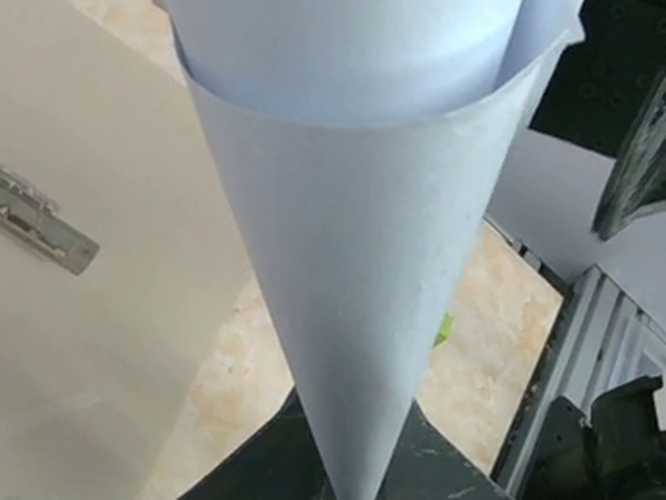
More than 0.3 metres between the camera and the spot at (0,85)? Yes
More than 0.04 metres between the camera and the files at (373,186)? Yes
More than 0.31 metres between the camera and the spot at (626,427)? Yes
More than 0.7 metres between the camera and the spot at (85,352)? No
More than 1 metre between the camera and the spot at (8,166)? No
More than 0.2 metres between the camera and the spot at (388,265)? No
